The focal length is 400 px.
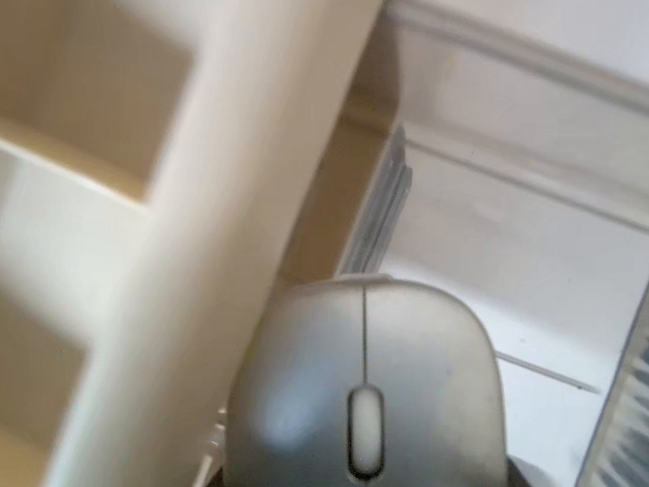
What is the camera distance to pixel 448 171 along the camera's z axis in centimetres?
28.7

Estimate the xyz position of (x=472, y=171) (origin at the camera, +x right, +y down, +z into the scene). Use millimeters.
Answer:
(108, -48, 284)

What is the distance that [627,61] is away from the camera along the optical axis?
0.876ft

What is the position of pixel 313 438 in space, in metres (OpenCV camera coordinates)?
(-0.002, 0.038, 0.081)

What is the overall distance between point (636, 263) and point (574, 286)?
0.04 metres

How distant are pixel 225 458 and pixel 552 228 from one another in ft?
0.87

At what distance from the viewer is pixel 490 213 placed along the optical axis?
280 millimetres

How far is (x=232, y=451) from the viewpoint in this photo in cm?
8.6

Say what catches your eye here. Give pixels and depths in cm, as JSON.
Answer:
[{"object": "silver oval mouse", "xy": [366, 436], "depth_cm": 7.9}]

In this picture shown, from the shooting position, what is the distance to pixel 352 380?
0.08 metres

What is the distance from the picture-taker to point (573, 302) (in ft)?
0.88

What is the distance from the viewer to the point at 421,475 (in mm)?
76

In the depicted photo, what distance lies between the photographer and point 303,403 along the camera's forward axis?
0.272ft
